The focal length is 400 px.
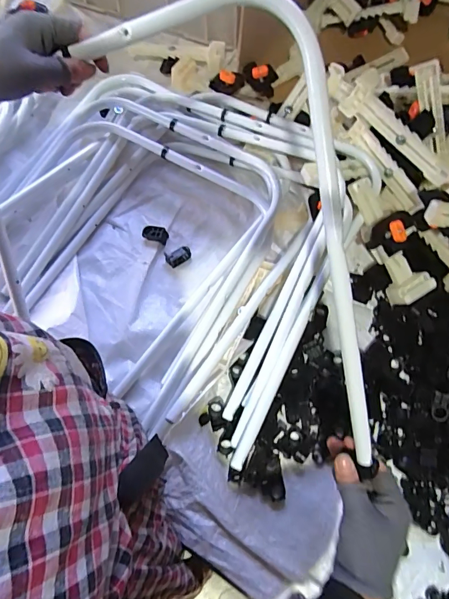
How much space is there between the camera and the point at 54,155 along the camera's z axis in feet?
2.459

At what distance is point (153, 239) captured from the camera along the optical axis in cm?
68.5

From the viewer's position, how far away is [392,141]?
0.627 meters

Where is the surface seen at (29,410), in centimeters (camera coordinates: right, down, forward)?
(-10.5, 6.0, 21.5)

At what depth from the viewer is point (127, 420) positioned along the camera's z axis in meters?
0.464

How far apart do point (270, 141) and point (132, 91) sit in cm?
29.1

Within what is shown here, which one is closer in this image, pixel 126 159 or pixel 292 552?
pixel 292 552

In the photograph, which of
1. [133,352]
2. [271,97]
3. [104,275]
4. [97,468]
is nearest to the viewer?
[97,468]

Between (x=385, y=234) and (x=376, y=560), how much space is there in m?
0.431

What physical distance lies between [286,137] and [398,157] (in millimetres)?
185

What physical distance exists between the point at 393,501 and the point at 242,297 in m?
0.327

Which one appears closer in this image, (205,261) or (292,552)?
(292,552)

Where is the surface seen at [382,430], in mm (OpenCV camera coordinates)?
(230, 190, 577)

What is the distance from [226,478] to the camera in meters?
0.538

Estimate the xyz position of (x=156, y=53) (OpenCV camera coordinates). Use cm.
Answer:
(-14.4, -52.1, 84.2)

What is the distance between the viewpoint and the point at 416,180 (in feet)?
2.163

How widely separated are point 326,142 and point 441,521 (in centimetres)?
51.7

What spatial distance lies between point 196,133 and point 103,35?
317 millimetres

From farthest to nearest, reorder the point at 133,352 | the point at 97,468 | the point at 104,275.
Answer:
the point at 104,275
the point at 133,352
the point at 97,468

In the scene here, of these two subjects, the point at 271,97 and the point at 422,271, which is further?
the point at 271,97

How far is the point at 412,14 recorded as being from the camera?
0.867 m

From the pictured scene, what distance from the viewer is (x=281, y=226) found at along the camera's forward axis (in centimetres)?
71.3

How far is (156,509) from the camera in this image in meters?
0.418
